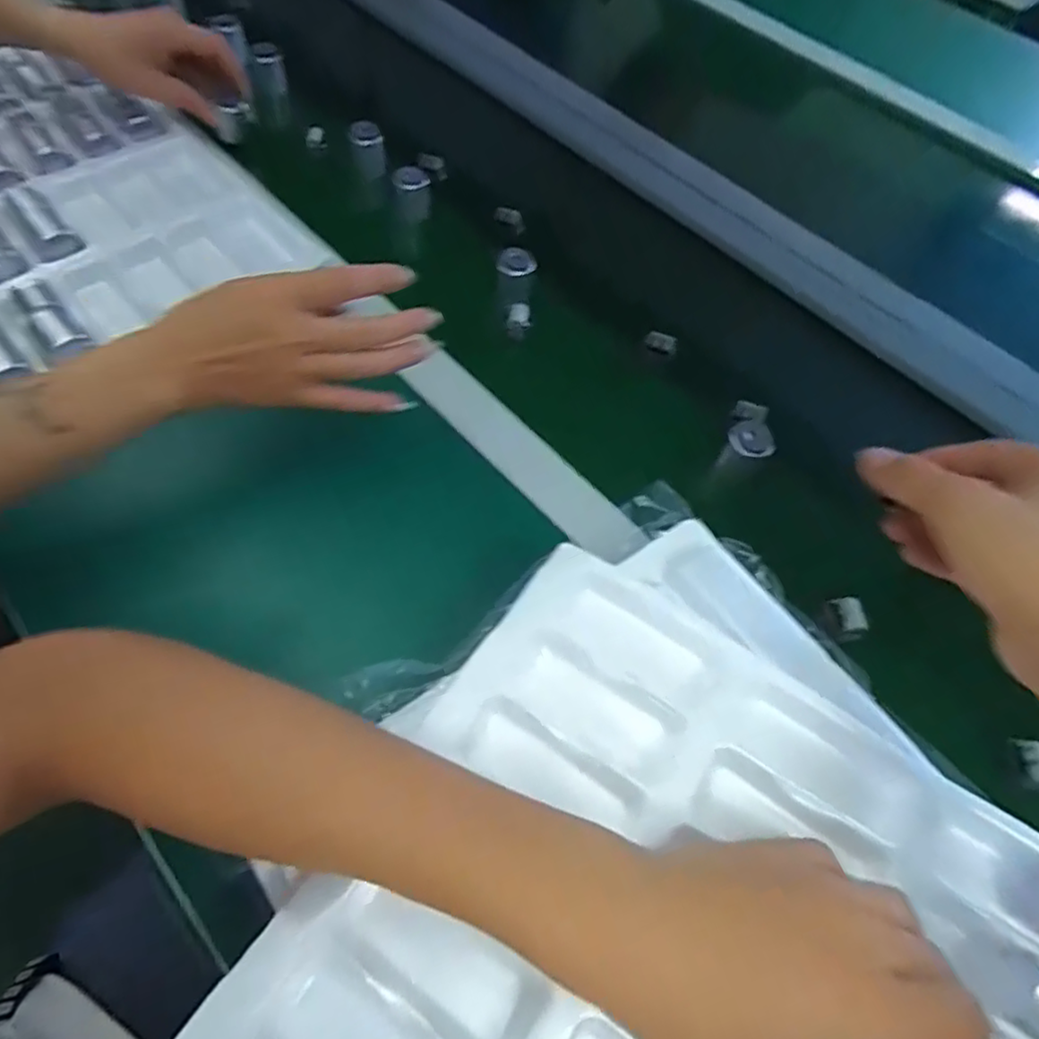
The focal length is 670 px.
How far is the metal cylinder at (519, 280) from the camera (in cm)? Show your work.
Endpoints: (516, 246), (516, 303)
Actual size ≈ 4.7 cm
Size in the image = 303 - 246 = 57 px
Depth = focal length × actual size / size in the image = 670 × 4.7 / 57 = 55.2 cm
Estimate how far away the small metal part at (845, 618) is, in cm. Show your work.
Endpoints: (842, 596), (857, 639)
Actual size ≈ 2.9 cm
Size in the image = √((857 - 842)² + (639 - 596)²) = 46 px
Depth = focal length × actual size / size in the image = 670 × 2.9 / 46 = 42.2 cm
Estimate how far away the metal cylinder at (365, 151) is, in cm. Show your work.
Endpoints: (362, 120), (372, 181)
Actual size ≈ 6.0 cm
Size in the image = √((372 - 362)² + (181 - 120)²) = 62 px
Depth = focal length × actual size / size in the image = 670 × 6.0 / 62 = 64.8 cm
